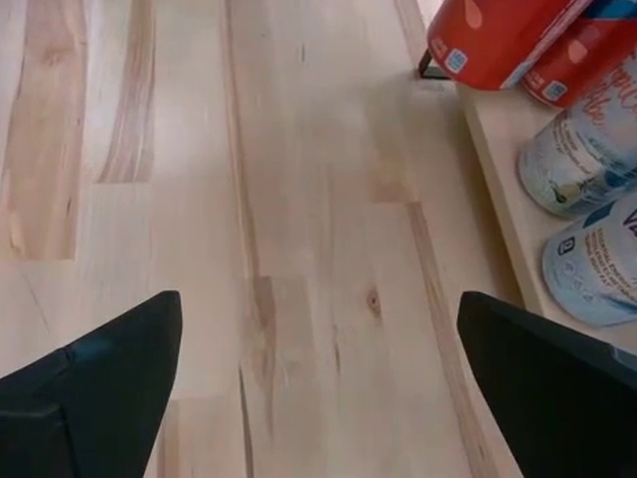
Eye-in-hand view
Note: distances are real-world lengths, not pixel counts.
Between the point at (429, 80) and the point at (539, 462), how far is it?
~0.325 m
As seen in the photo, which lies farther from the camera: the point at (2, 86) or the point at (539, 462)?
the point at (2, 86)
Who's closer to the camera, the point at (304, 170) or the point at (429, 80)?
the point at (304, 170)
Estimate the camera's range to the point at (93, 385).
~0.063 m
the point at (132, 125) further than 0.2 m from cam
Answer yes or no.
yes
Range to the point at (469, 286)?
~0.292 m
